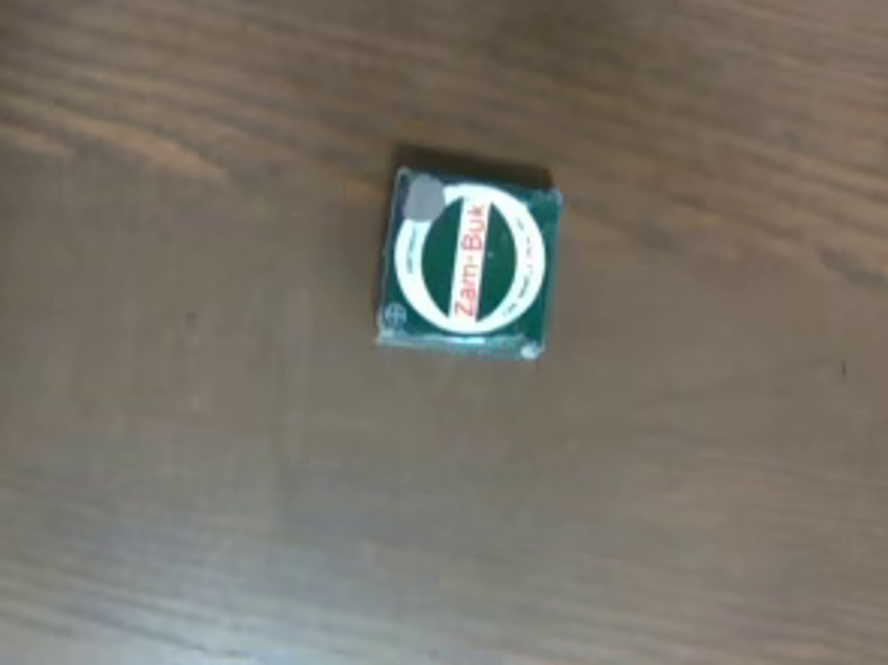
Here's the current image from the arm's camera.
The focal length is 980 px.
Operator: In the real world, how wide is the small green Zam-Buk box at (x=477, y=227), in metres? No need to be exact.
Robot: 0.06 m
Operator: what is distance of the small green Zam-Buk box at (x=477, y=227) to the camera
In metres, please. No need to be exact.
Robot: 0.36 m
